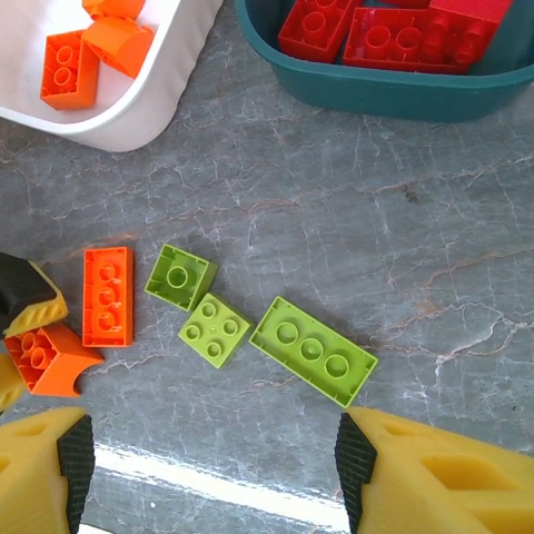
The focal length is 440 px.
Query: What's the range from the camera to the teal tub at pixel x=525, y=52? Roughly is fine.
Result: 9 inches.
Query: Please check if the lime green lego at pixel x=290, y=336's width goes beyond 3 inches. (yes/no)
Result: No.
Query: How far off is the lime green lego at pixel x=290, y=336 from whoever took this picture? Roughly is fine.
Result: 10 inches.
